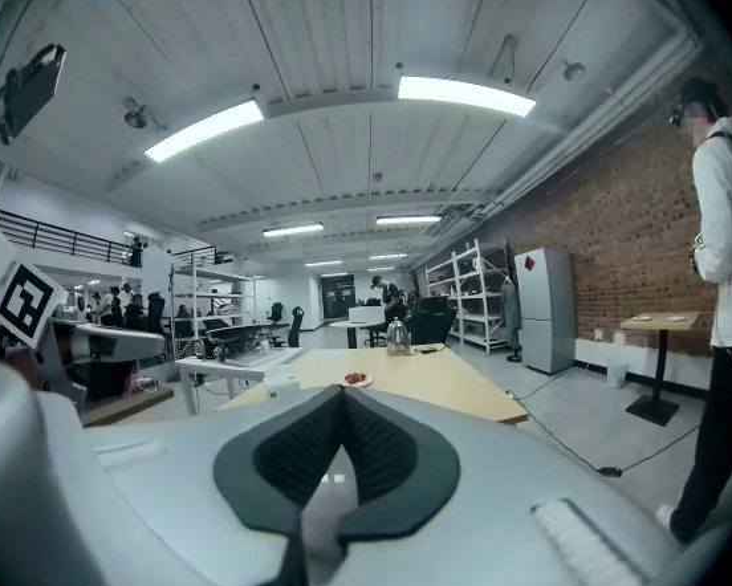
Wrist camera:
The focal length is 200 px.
**Tell me the distance between the camera and pixel (x=523, y=203). Use m. A rough figure will do. Reply in plain English.**
From where the picture was taken, pixel (x=523, y=203) is about 2.7 m away.

**Tell me the distance between the camera and pixel (x=382, y=180). Use m. A rough figure will do. Reply in plain English.**
From where the picture was taken, pixel (x=382, y=180) is about 2.8 m away.

**Tell me the distance between the camera and pixel (x=451, y=355). Use m. A rough figure will do. Reply in plain English.**
From where the picture was taken, pixel (x=451, y=355) is about 1.1 m away.

**Tell me the distance between the camera and pixel (x=378, y=226). Use m. A rough figure will do. Reply in plain English.**
From where the picture was taken, pixel (x=378, y=226) is about 4.6 m away.

